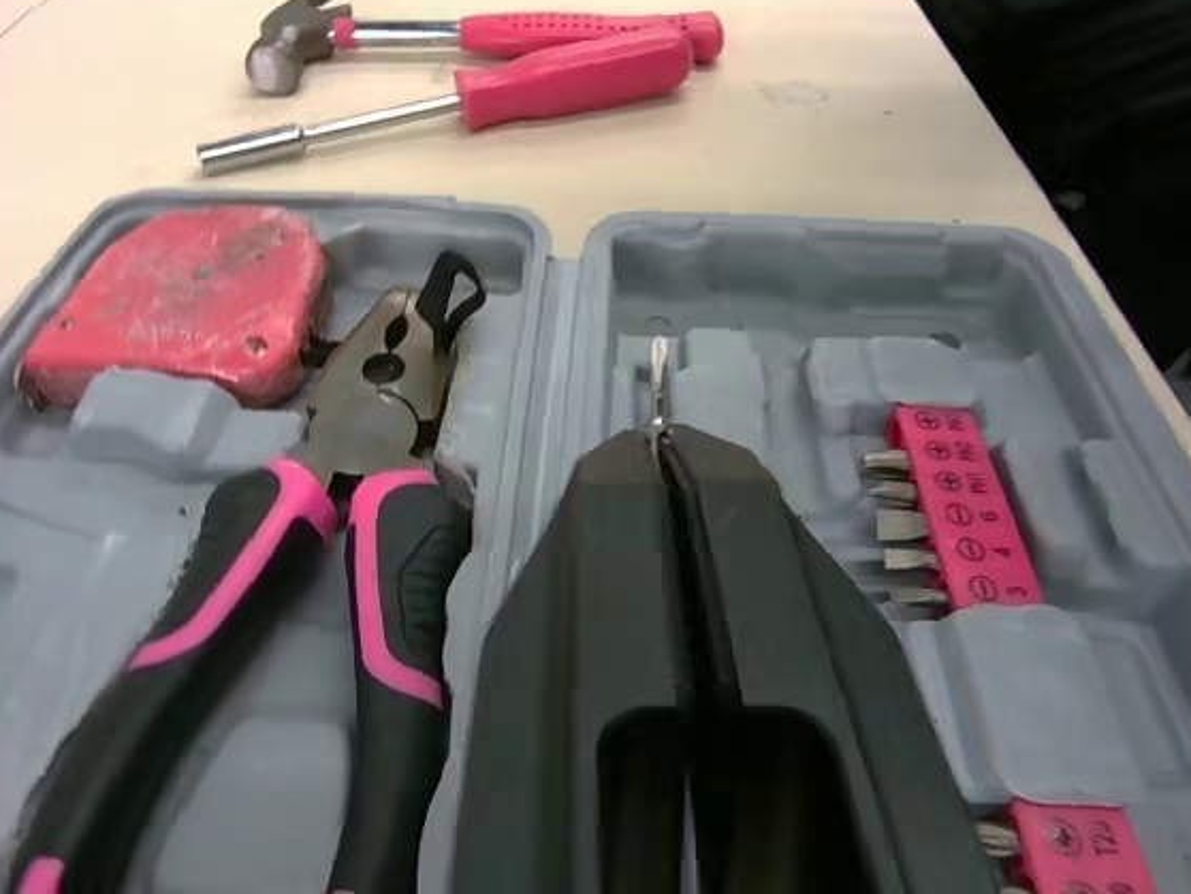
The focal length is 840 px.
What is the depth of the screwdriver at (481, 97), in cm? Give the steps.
True size ≈ 17.6 cm
Endpoints: (196, 154), (692, 55)
Size in the image = √((692 − 196)² + (154 − 55)²) = 506 px
Depth = focal length × true size / size in the image = 840 × 17.6 / 506 = 29.2 cm
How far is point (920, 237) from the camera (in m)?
0.214
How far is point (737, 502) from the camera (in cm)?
7.4
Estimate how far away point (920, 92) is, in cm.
31.9
